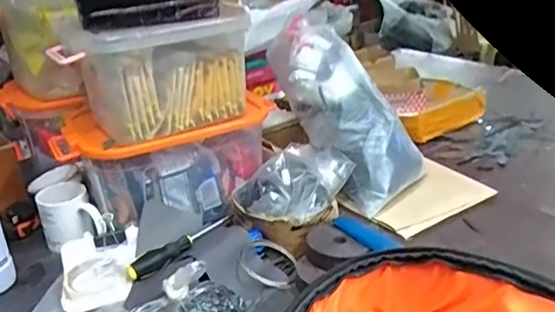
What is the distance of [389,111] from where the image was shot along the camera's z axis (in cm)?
95.5

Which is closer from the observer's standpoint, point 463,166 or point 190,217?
point 190,217

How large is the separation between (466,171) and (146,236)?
2.020ft

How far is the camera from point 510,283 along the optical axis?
2.067 feet

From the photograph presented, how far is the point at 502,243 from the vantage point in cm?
83.7

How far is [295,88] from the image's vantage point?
0.997 metres

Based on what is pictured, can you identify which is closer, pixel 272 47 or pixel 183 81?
pixel 183 81

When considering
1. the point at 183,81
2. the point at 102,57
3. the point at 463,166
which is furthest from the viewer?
the point at 463,166

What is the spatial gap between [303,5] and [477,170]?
519mm

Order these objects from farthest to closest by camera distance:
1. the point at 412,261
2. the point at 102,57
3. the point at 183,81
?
1. the point at 183,81
2. the point at 102,57
3. the point at 412,261

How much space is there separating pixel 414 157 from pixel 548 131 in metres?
0.419

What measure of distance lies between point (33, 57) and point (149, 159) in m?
0.423

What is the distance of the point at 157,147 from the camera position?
2.791 ft

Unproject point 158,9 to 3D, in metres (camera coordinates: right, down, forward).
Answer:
(-0.174, -0.213, 0.787)

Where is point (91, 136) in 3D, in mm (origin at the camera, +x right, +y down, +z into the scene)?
(-304, -31, 880)

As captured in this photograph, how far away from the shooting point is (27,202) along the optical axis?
1018 mm

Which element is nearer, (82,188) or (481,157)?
(82,188)

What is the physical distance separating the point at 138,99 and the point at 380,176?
0.420 m

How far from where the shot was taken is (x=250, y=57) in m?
1.123

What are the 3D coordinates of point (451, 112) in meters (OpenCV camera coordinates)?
(0.376, -0.094, 1.172)

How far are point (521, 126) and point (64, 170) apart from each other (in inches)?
38.11

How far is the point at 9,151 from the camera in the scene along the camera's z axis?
36.48 inches

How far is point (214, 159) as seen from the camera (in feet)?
3.012
